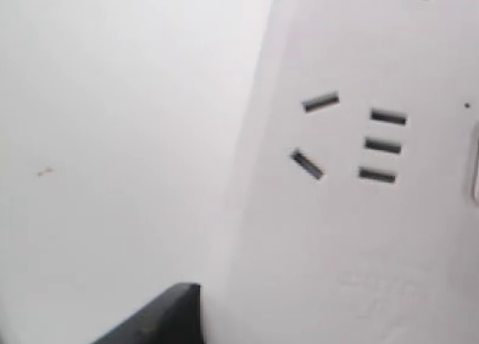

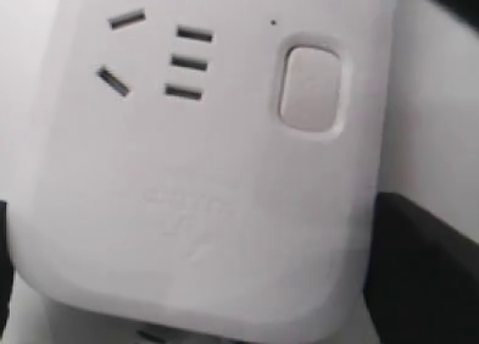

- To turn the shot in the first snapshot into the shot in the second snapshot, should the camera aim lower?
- yes
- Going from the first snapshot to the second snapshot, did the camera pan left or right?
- right
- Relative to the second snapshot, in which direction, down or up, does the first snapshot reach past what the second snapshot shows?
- up
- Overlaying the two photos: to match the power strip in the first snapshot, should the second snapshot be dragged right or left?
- right
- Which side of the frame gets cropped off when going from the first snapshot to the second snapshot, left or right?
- left
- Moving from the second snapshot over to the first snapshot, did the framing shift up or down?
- up
